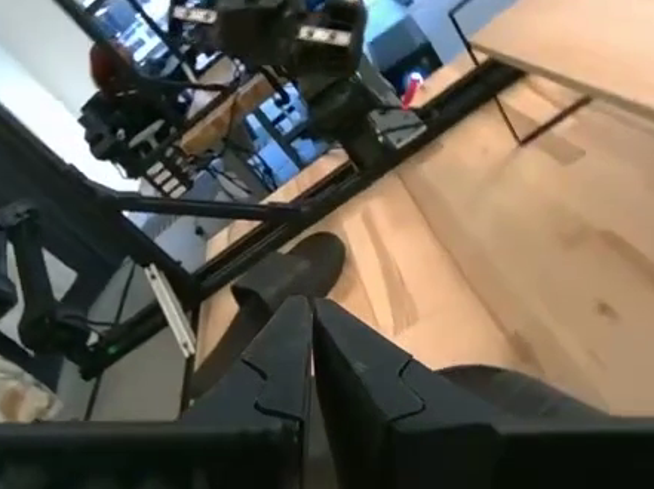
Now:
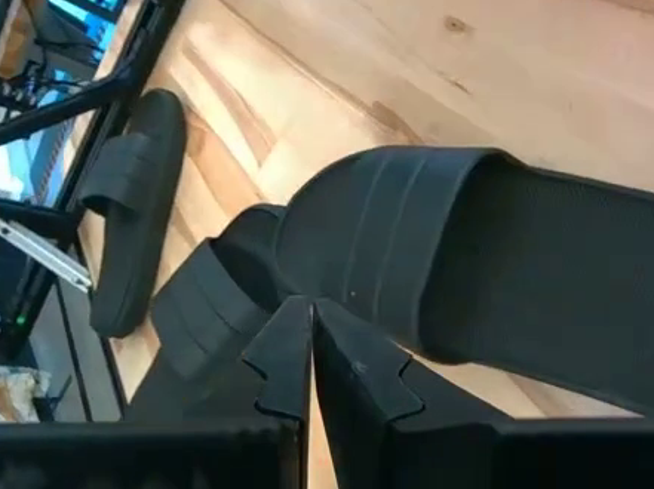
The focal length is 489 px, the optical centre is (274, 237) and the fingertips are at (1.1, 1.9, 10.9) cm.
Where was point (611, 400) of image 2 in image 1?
out of view
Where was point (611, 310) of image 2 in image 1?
out of view
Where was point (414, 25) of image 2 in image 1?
[572, 295]
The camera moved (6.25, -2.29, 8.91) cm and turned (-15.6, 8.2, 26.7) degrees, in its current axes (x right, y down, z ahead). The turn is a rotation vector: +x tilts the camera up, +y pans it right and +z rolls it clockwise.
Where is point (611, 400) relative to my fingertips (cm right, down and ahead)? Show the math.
Same point in image 1: out of view, so can't triangulate
Depth by eye: about 18.3 cm
Right of the camera: about 12.8 cm
Down from the camera: about 6.2 cm
From the fingertips = (right, down, depth) - fingertips = (12.8, 6.2, 18.3) - (1.1, 1.9, 10.9) = (11.7, 4.3, 7.4) cm
If I closed now, would that point be between the fingertips? no
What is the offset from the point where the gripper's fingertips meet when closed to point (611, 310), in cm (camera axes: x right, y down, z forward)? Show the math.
Same point in image 1: out of view, so can't triangulate
Depth by eye: about 18.4 cm
Right of the camera = (x - centre x) * depth / focal length = (611 - 274) * 18.4 / 489 = 12.7 cm
Down from the camera = (y - centre y) * depth / focal length = (310 - 237) * 18.4 / 489 = 2.7 cm
From the fingertips = (right, down, depth) - fingertips = (12.7, 2.7, 18.4) - (1.1, 1.9, 10.9) = (11.6, 0.8, 7.5) cm
If I closed now, would that point be between the fingertips? no
